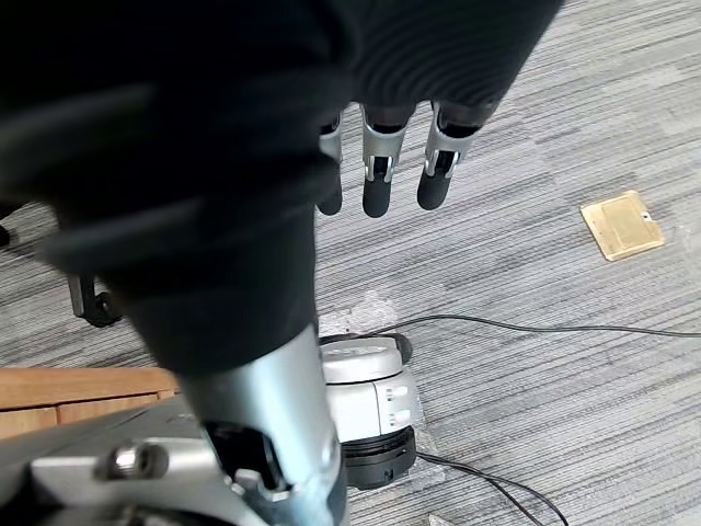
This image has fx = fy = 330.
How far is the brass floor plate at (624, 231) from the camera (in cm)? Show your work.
Actual size ≈ 12.2 cm
Opposite edges: (613, 197), (632, 255)
Apparent size = √((632 - 613)² + (255 - 197)²) = 61 px
Depth = focal length × actual size / apparent size = 330 × 12.2 / 61 = 66.0 cm
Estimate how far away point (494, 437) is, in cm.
59.8
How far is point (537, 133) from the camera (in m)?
0.72
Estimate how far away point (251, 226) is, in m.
0.08
